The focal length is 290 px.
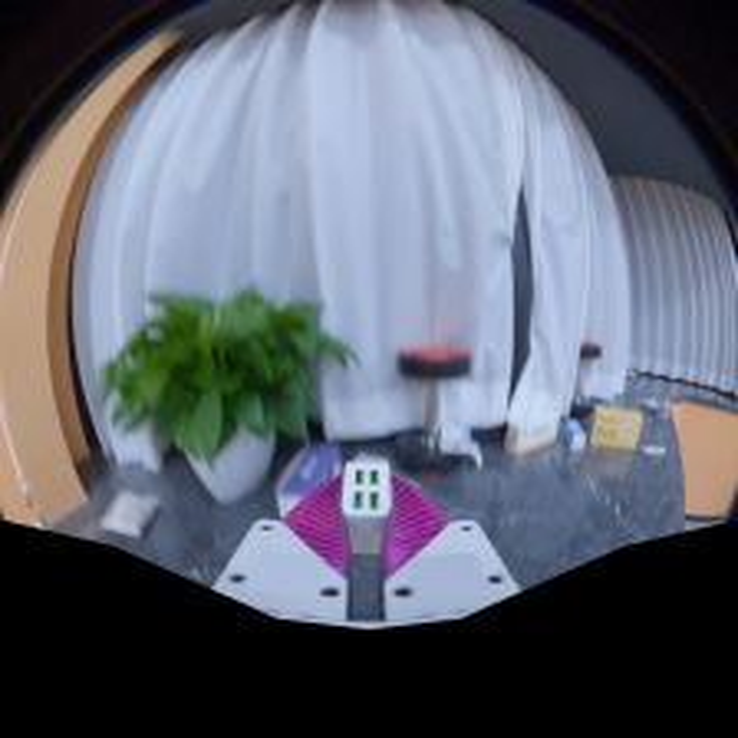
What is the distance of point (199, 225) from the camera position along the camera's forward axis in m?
0.506

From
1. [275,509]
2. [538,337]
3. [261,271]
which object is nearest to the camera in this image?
[275,509]

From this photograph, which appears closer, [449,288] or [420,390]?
[449,288]

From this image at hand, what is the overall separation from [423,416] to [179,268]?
27.23 inches

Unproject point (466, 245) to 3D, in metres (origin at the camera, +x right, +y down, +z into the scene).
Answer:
(0.204, -0.257, 0.544)

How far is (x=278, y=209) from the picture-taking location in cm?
53.3

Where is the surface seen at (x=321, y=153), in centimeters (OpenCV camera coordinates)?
(-9.2, -41.0, 43.1)

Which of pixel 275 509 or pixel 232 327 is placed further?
pixel 275 509

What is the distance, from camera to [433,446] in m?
0.620

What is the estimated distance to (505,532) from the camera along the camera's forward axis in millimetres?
389

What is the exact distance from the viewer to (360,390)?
675 millimetres

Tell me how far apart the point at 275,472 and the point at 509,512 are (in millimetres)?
500

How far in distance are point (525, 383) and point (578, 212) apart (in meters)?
0.550

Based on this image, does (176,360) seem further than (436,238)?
No

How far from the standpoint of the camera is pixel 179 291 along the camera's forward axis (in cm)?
52.6

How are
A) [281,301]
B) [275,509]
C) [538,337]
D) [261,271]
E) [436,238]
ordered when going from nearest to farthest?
[275,509], [436,238], [261,271], [281,301], [538,337]

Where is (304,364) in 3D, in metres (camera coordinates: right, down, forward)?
(-0.107, -0.007, 0.472)

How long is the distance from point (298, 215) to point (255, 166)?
16.9cm

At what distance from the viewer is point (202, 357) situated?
35.4 cm

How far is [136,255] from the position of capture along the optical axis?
41.8cm

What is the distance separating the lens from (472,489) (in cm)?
53.2

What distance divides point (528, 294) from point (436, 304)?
11.47 inches

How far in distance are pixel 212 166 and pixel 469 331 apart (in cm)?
71.8
